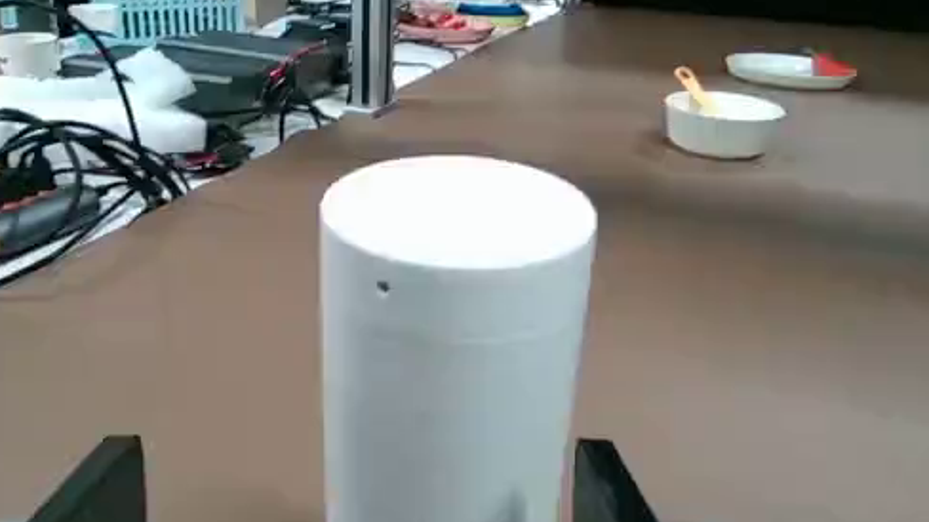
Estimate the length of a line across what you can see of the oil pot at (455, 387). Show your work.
Physical size ~ 5.7 cm
Edge pixels: (322, 405), (573, 405)
Size in pixels = 573 - 322 = 251 px
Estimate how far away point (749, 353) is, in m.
0.428
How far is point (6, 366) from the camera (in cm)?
40.0
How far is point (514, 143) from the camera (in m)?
0.791
